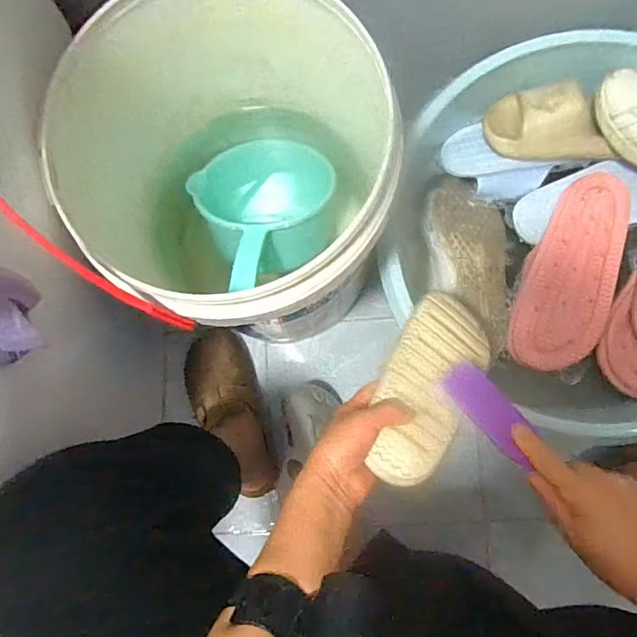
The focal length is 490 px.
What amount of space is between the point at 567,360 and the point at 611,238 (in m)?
0.158

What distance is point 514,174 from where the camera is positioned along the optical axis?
651 millimetres

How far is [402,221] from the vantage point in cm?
65.5

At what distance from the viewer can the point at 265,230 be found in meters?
0.590

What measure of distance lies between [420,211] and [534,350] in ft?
0.760

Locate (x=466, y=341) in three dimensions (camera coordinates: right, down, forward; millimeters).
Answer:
(149, 26, 490)

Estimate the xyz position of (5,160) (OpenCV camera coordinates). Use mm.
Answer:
(-237, -117, 399)

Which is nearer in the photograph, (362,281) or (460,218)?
(460,218)

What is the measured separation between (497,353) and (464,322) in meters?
0.149

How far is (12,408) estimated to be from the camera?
0.371 meters

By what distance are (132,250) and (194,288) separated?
0.119 meters

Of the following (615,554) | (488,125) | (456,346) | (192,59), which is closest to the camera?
(615,554)

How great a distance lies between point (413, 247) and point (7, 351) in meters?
0.474

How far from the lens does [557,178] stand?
0.655 m

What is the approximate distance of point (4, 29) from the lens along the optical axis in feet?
1.362

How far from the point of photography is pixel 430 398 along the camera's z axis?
0.444 meters

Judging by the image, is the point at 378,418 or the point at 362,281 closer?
the point at 378,418

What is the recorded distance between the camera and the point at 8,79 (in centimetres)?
41.4

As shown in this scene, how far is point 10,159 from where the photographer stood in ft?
1.333

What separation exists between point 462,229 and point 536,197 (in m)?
0.099

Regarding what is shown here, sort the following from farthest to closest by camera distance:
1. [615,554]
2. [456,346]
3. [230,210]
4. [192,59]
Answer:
[230,210] > [192,59] > [456,346] > [615,554]

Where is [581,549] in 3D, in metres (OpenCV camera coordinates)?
(0.199, 0.175, 0.350)
